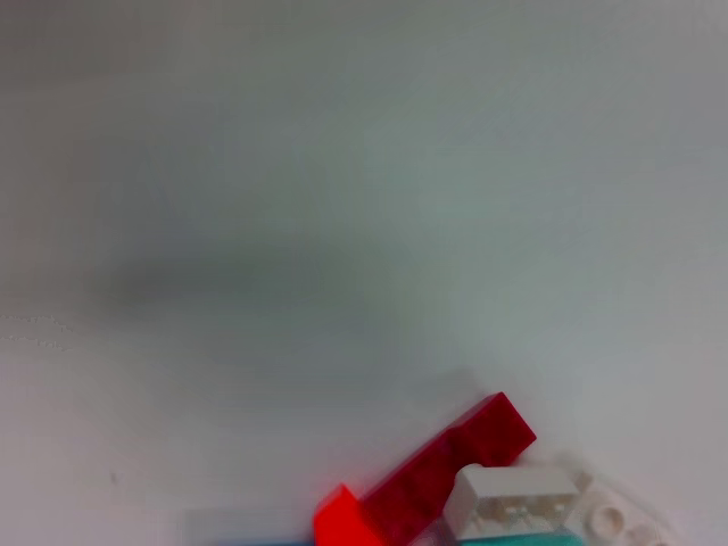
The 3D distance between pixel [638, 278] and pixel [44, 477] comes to 17.3 centimeters.
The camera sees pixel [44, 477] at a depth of 19.3 centimeters.
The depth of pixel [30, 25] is 20.3 centimeters.
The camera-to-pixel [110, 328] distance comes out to 19.6 centimeters.
